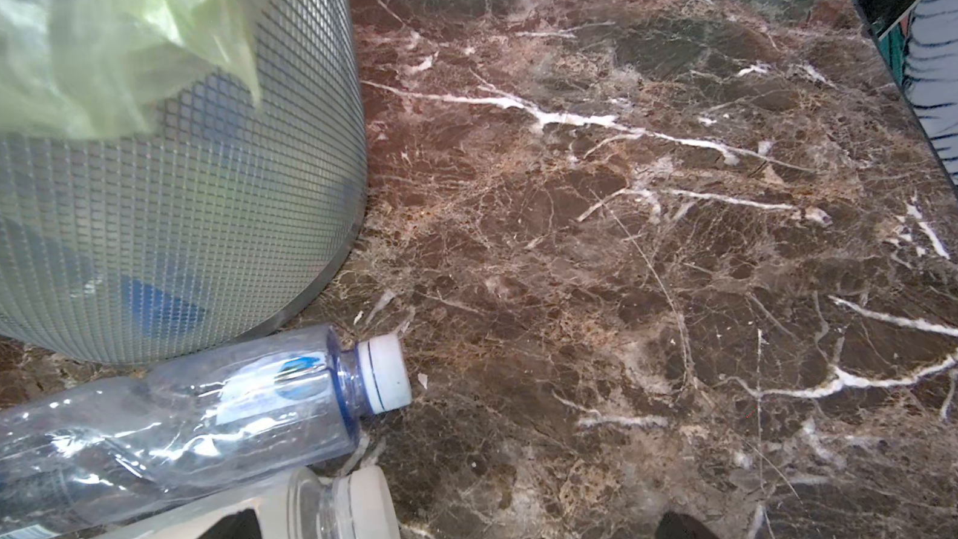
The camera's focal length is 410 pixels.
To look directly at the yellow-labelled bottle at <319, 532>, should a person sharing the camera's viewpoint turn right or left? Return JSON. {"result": "left"}
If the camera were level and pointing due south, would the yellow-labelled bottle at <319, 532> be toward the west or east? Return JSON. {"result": "east"}
